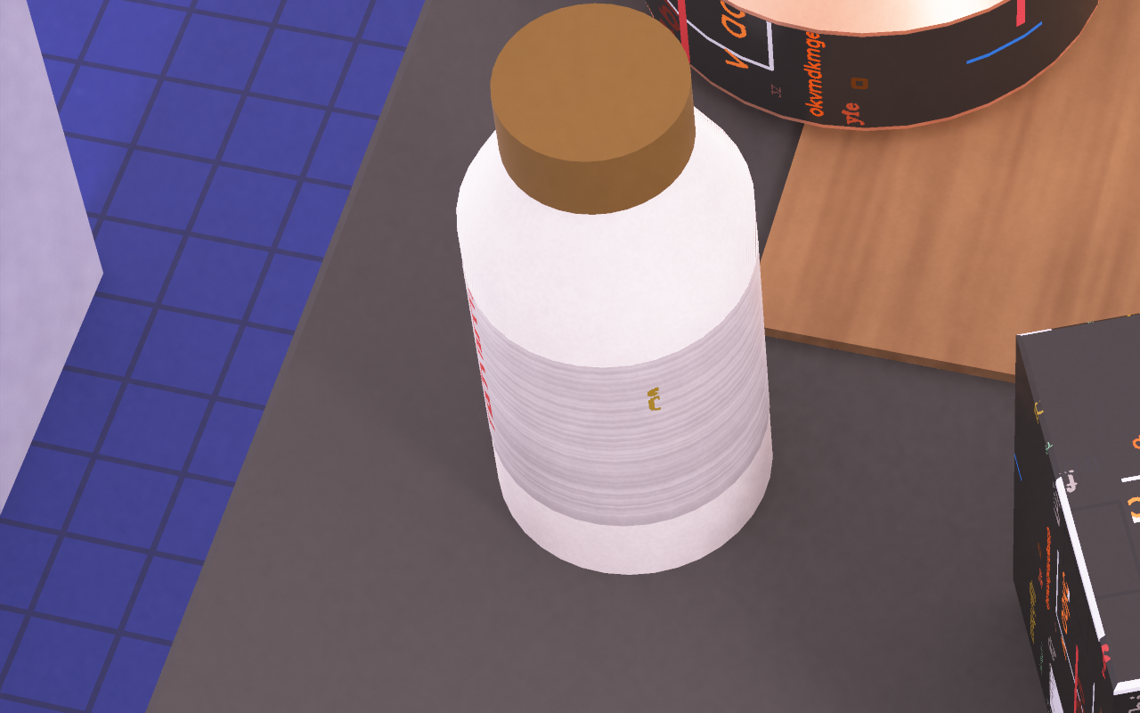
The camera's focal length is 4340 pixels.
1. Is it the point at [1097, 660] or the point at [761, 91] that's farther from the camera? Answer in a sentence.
That's the point at [761, 91].
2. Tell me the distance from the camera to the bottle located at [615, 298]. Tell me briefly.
About 65.5 cm from the camera.
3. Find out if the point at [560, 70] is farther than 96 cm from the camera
no
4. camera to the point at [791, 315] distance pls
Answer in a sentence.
The camera is 73.9 cm from the point at [791, 315].
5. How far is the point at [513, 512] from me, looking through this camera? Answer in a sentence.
Its depth is about 72.1 cm.
